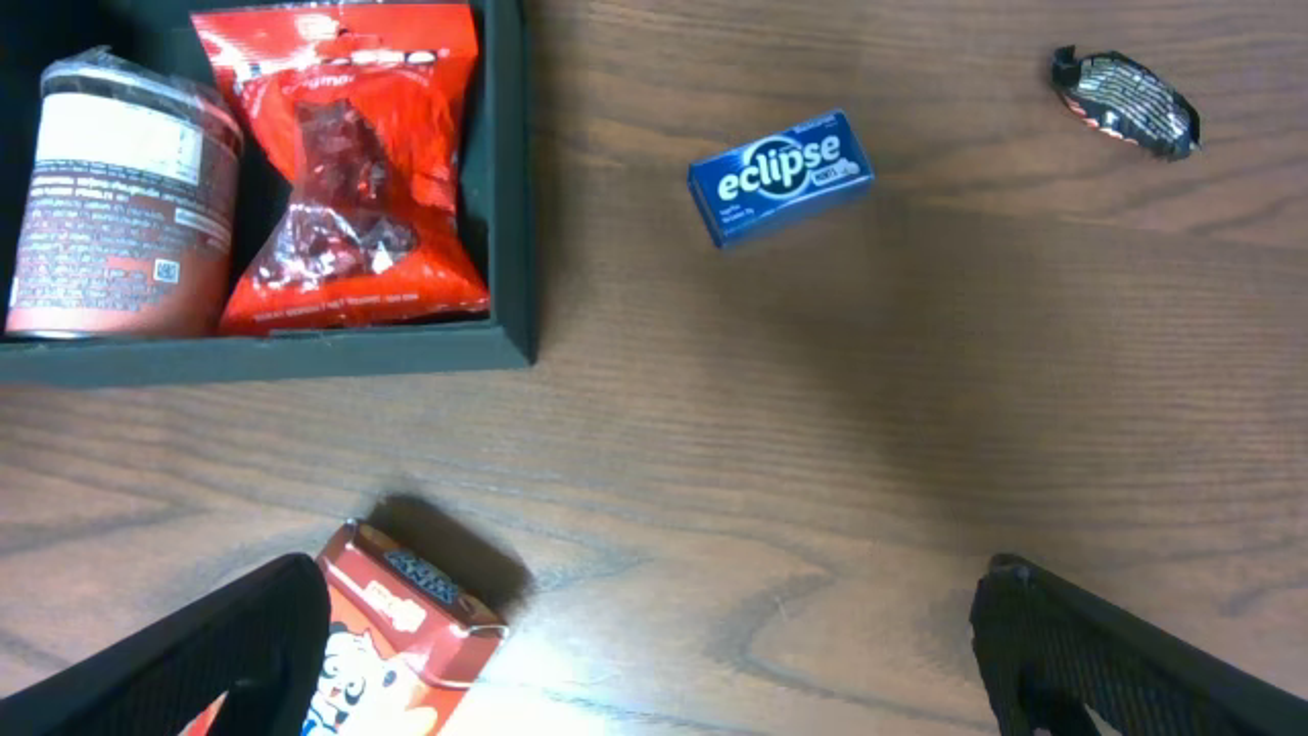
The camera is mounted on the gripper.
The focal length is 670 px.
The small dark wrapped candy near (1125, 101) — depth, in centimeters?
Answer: 31 centimeters.
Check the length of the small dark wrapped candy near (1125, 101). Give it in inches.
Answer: 3 inches.
